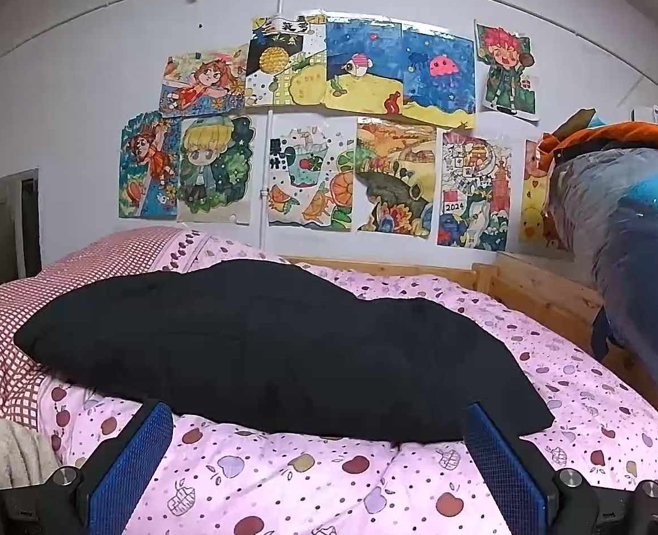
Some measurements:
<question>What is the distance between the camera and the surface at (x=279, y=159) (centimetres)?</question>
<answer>106.1 cm</answer>
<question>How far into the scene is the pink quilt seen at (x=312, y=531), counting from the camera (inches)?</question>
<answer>6.6 in</answer>
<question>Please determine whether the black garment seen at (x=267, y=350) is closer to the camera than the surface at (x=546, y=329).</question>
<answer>yes</answer>
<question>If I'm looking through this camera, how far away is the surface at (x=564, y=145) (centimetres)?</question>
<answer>62.4 cm</answer>
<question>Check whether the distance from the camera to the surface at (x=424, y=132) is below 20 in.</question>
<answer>no</answer>
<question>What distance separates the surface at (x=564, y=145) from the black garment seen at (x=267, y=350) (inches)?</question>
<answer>30.1 in</answer>
